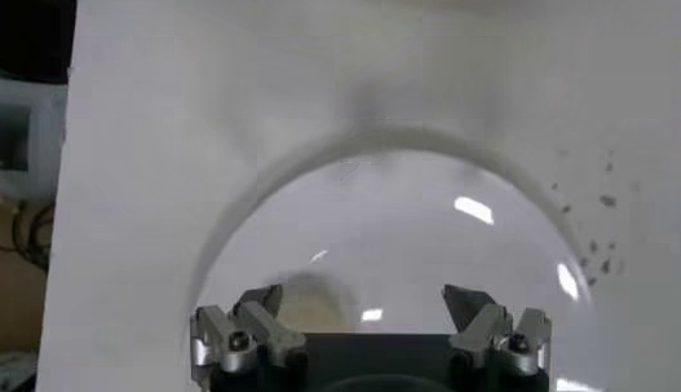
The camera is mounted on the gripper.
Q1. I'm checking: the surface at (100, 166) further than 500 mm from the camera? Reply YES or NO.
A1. NO.

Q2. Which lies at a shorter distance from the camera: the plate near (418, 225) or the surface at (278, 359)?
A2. surface at (278, 359)

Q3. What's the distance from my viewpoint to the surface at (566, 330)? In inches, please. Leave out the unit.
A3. 13.5

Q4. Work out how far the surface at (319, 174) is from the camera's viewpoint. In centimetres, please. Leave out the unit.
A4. 31.7

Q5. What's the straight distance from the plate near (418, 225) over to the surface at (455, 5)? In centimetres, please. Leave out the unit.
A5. 18.9

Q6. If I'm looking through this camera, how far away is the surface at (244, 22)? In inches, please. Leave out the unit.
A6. 13.3

